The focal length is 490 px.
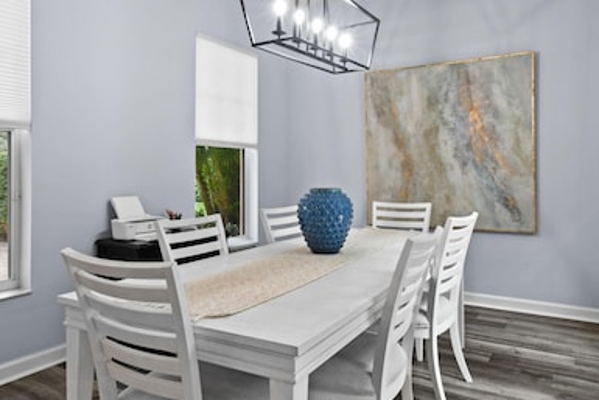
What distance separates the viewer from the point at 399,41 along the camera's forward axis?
14.6 feet

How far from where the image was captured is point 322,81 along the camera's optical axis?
4.84 m

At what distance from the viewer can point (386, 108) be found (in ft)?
14.7

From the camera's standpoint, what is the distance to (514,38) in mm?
3973

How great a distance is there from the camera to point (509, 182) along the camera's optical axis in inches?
158

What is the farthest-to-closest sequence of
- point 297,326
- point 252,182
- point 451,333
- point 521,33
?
1. point 252,182
2. point 521,33
3. point 451,333
4. point 297,326

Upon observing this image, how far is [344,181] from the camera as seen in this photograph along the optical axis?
4.79 meters

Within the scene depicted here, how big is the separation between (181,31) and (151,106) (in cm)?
69

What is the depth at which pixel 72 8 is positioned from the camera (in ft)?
9.78

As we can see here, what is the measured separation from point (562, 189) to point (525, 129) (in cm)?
55

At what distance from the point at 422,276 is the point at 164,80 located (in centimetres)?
258

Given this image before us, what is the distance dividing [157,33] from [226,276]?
2.28 m

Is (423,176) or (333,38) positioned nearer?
(333,38)

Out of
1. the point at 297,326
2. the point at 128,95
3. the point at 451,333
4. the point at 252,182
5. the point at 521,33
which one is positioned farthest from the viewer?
the point at 252,182

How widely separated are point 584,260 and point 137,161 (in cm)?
347

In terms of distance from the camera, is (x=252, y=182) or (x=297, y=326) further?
(x=252, y=182)

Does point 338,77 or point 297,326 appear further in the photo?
point 338,77

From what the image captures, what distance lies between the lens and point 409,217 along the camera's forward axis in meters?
3.75

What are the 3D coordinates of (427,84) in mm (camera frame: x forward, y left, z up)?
(4289, -1130, 1027)

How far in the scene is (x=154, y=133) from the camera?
3.57 meters

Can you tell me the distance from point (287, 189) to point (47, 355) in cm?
277

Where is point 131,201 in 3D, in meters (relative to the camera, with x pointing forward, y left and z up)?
(3.33, 1.16, -0.01)

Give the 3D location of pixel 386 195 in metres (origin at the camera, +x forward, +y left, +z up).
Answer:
(4.53, -0.81, 0.05)
